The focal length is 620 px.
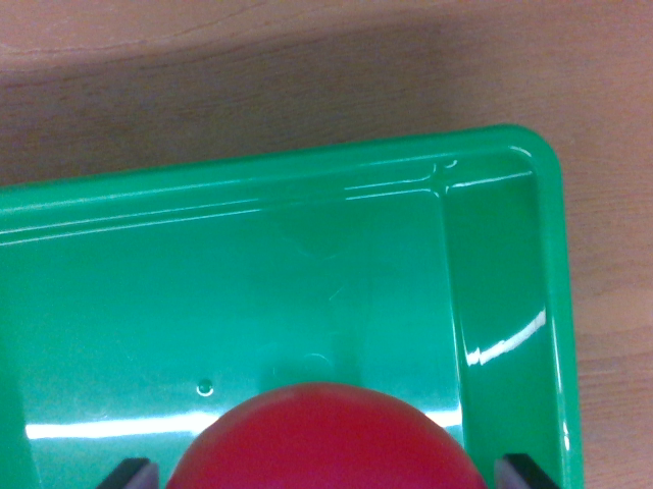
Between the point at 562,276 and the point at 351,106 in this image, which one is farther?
the point at 351,106

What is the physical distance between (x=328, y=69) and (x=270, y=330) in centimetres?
17.1

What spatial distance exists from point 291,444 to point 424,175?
0.972 feet

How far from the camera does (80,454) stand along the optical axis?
42.4 centimetres

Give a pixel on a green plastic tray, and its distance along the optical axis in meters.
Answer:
(306,194), 0.388 meters

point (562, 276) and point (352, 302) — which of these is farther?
point (352, 302)

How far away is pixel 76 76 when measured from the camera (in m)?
0.386

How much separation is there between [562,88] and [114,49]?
277mm

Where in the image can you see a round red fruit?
(324, 440)

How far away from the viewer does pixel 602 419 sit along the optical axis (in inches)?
17.12

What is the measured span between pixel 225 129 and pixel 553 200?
20.9cm

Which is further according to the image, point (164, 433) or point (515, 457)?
point (164, 433)

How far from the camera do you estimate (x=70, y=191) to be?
10.67 inches

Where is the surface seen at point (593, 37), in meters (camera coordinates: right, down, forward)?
(0.161, -0.132, 0.387)

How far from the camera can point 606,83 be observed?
0.392m

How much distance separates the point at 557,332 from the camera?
0.944 feet

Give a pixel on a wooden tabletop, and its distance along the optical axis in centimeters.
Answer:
(306, 71), 38.7 centimeters

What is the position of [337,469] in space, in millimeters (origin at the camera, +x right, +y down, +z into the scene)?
(1, 37, 107)

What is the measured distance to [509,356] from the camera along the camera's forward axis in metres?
0.341

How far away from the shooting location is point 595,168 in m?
0.402
